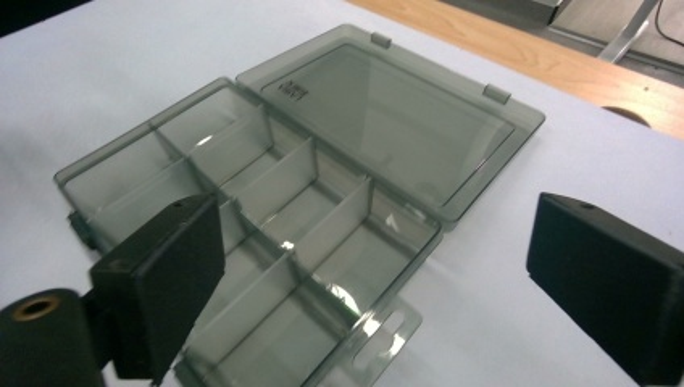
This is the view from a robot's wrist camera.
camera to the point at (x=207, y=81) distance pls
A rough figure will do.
0.33 m

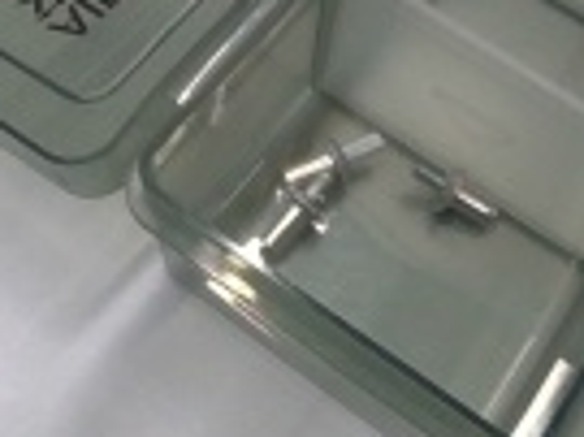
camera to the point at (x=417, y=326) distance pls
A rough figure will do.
0.16 m

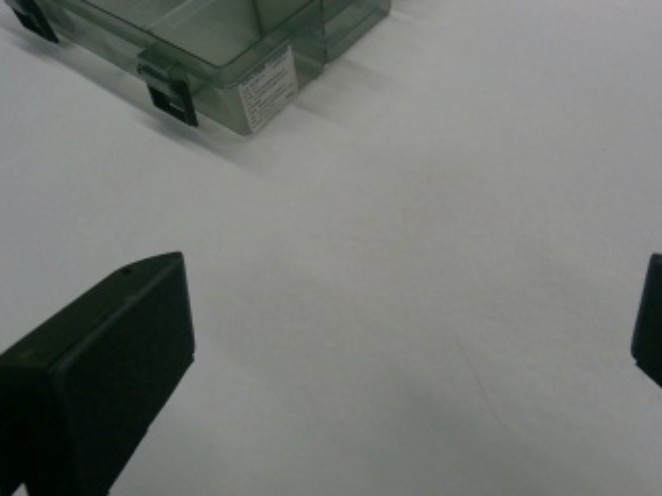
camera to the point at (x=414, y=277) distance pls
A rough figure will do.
0.18 m

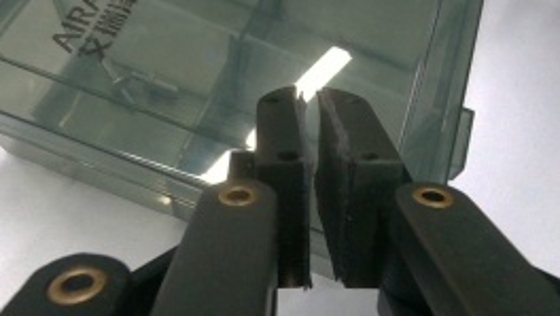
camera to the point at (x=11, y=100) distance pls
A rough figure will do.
0.16 m

